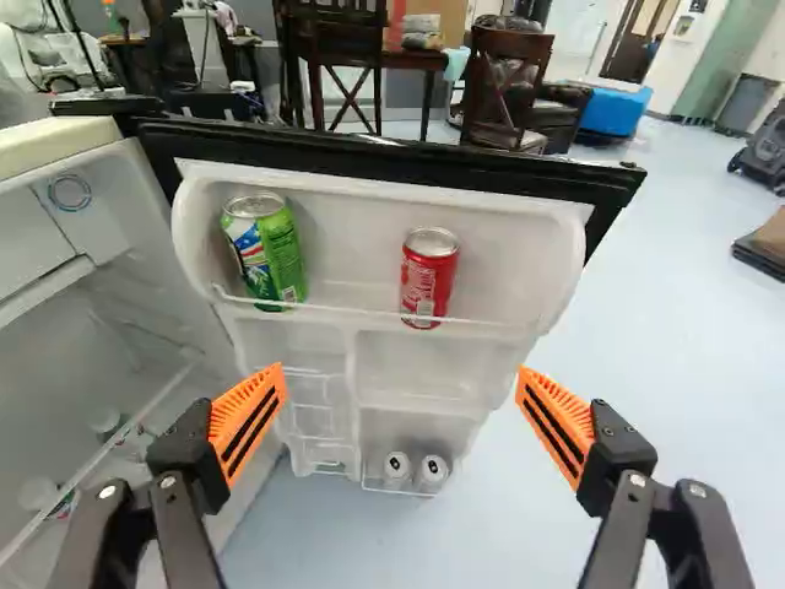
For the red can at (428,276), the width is 5.1 cm.
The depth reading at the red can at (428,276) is 27.9 cm.
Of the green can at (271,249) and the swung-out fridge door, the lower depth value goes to the green can.
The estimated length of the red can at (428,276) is 10.9 cm.
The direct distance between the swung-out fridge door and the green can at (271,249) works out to 28.9 cm.
